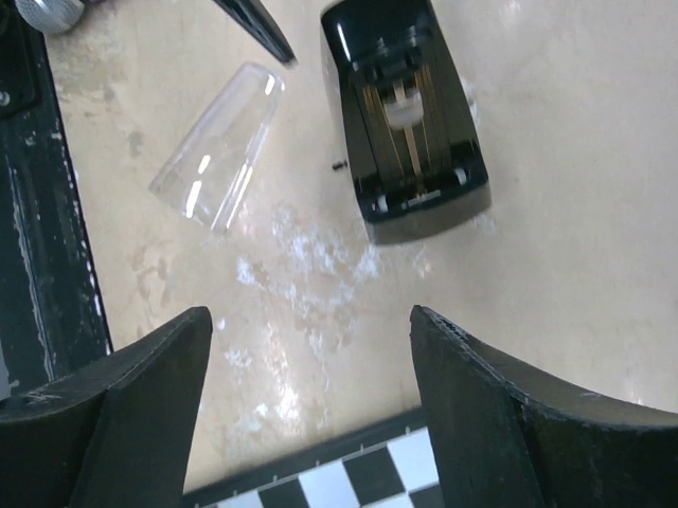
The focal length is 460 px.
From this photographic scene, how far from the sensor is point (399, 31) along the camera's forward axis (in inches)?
6.34

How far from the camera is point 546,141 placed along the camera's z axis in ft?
1.11

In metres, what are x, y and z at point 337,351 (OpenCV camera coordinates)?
(-0.002, 0.076, 0.357)

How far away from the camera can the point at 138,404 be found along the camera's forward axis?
8.7 cm

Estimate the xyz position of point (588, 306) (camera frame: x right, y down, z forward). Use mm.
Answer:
(171, 36, 325)

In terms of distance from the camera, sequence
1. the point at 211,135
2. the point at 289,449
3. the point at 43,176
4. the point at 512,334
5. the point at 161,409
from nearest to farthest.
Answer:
1. the point at 161,409
2. the point at 512,334
3. the point at 289,449
4. the point at 211,135
5. the point at 43,176

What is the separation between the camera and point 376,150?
23.1cm

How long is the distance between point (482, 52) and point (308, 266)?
20.9cm

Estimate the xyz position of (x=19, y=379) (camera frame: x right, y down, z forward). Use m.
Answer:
(-0.298, 0.117, 0.406)

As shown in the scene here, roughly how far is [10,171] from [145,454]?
45.2 centimetres

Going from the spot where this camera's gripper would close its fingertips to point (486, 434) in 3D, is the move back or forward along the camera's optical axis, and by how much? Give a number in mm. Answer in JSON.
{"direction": "back", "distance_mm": 60}

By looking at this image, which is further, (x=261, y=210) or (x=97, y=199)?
(x=97, y=199)

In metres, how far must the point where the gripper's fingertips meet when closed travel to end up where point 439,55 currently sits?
0.12

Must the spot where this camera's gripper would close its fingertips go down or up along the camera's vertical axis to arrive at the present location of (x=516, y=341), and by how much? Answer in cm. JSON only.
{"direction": "down", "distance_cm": 3.4}

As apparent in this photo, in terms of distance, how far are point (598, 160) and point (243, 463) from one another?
35.1 cm

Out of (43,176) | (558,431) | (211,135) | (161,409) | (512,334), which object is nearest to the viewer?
(558,431)

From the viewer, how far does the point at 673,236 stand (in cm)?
31.8

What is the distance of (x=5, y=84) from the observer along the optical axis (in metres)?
0.43

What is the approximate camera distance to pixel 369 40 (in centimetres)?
16.3

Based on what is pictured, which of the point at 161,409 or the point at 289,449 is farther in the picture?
the point at 289,449

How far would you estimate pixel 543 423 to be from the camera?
2.59 inches

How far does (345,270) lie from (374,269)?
22 millimetres

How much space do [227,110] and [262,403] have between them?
0.25 m

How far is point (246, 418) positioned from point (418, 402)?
0.14 metres

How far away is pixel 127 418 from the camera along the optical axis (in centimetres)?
8.2

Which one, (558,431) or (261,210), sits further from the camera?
(261,210)

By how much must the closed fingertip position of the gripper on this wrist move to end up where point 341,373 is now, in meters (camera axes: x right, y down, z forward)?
(0.012, 0.064, 0.208)
